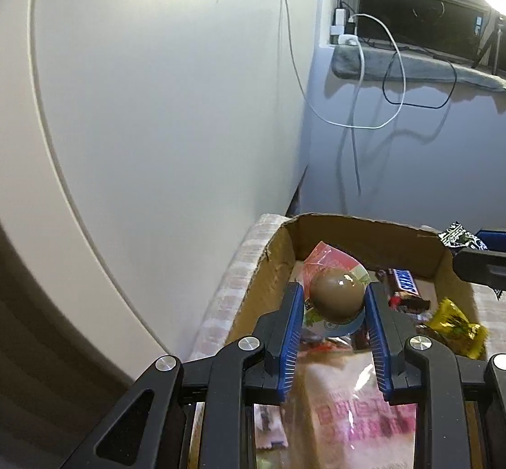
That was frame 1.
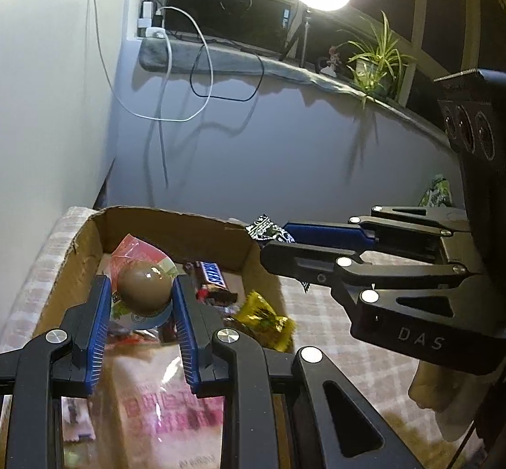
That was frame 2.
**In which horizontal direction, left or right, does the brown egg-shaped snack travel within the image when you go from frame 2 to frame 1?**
right

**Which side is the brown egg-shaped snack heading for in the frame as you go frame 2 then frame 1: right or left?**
right

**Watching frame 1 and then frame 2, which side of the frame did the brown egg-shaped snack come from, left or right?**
right

